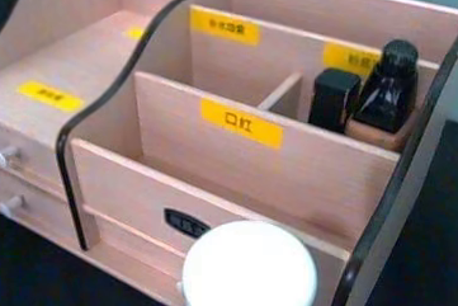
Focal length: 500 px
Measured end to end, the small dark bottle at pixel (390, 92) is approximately 41 millimeters.
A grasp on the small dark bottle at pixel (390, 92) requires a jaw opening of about 24 millimeters.
